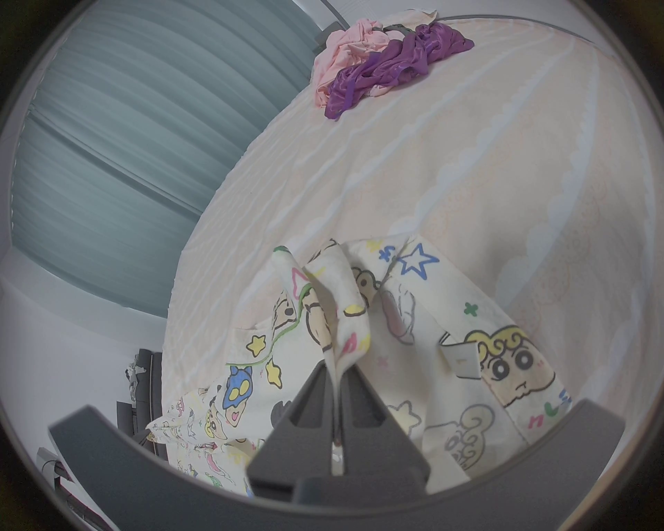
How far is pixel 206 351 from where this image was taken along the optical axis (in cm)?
25.4

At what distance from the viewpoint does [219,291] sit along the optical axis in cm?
29.5

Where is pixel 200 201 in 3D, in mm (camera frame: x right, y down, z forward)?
(-1081, -527, 1218)

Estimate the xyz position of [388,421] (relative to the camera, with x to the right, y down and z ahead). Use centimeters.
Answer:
(1.9, 5.1, 4.6)

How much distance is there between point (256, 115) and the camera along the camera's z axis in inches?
39.21

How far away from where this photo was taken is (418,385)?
8.0 cm

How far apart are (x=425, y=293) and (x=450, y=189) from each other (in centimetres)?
7.6

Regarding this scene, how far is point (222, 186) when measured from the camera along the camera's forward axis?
86.0cm

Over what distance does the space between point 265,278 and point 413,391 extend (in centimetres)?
17.4

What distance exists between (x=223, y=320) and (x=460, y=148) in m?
0.348

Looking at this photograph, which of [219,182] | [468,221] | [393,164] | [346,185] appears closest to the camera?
[468,221]

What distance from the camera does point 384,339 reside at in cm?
10.2

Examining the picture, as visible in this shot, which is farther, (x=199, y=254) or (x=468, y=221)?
(x=199, y=254)

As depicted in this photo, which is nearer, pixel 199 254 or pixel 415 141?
pixel 415 141

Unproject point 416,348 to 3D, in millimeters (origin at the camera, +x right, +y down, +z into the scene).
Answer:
(47, 45, 88)

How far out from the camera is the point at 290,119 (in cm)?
50.9

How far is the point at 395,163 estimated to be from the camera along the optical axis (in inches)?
5.71

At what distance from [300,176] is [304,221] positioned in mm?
99

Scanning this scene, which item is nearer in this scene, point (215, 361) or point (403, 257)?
point (403, 257)

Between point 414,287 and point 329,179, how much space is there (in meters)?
0.157

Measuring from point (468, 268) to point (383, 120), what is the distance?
0.681 ft

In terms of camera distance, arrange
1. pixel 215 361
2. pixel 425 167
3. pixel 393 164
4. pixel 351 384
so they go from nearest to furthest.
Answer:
pixel 351 384
pixel 425 167
pixel 393 164
pixel 215 361

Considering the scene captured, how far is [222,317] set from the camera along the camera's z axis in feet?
0.817
